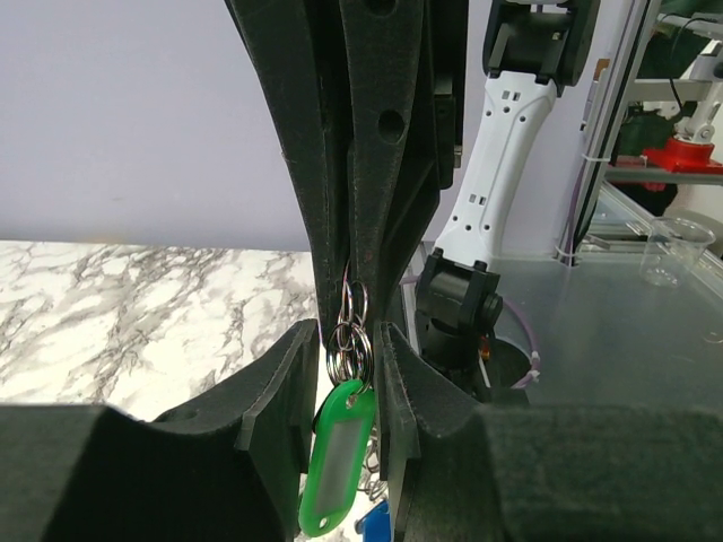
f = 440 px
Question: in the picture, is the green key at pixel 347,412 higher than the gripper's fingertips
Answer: No.

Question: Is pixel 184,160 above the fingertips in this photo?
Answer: Yes.

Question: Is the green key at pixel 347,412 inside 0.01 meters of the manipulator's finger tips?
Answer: No.

